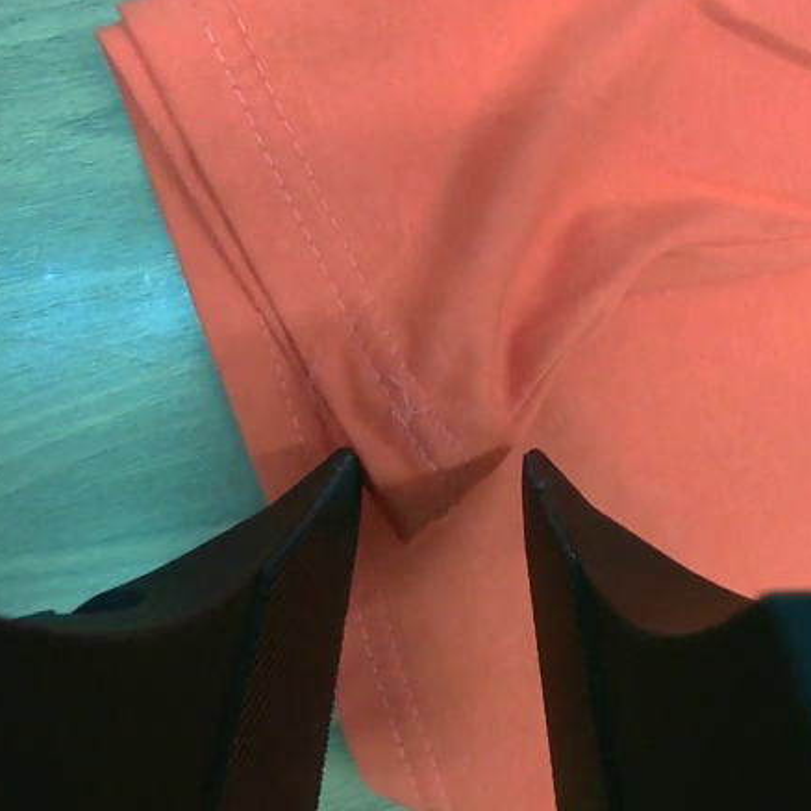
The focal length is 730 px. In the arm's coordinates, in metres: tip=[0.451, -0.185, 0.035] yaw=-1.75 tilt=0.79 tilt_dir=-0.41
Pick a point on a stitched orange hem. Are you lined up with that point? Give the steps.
Stitched orange hem: pixel (426, 489)
Going straight down, the gripper lands at: (430, 458)
Offset right in the picture ≈ -0.001 m
Offset up in the picture ≈ -0.006 m
Picture right, in the arm's axes = (cos(yaw), sin(yaw)) = (cos(-1.75), sin(-1.75)) = (-0.178, -0.984)
Picture up, in the arm's axes = (-sin(yaw), cos(yaw)) = (0.984, -0.178)
Move = offset right × picture right + offset up × picture up = -0.001 × (-0.178, -0.984) + (-0.006) × (0.984, -0.178) = (-0.006, 0.002) m
Target = tip + move = (0.451, -0.185) + (-0.006, 0.002) = (0.445, -0.183) m
Distance to move = √((-0.006)² + 0.002²) = 0.006 m
Lined up (within 0.02 m)? 0.006 < 0.02, so yes
